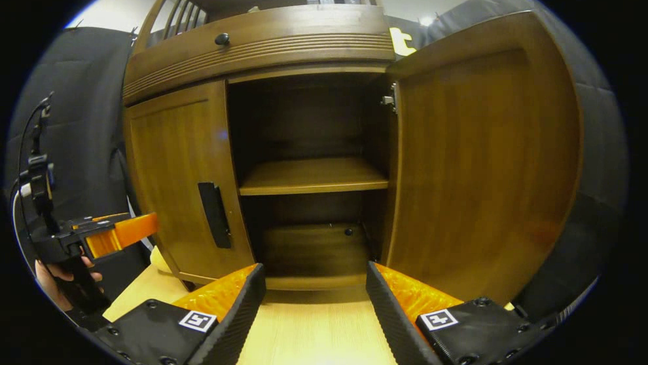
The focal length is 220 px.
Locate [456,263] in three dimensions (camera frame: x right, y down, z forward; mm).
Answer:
(136, 94, 168)

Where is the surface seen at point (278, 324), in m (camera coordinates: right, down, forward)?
(-0.109, 0.403, 0.402)

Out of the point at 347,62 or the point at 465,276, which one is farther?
the point at 347,62

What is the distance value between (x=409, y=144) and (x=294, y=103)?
445 millimetres

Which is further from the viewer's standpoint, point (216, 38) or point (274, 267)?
point (274, 267)

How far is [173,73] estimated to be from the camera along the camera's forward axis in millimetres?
261

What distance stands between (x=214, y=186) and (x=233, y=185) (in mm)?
36

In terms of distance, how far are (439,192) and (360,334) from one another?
0.425 meters

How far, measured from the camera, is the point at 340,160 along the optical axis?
56.1cm

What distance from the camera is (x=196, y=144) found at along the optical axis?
1.003 feet

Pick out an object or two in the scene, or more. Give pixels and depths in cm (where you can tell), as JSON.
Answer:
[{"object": "light table", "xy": [314, 345]}, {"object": "round knob", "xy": [221, 39], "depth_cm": 23.8}]

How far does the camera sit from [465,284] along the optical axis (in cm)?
14.8

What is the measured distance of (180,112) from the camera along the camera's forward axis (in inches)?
11.22

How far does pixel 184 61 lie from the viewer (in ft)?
0.837

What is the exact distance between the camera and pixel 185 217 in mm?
353

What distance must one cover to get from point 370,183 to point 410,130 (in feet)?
0.420

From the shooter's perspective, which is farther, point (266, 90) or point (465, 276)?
point (266, 90)

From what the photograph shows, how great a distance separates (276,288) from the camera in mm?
459
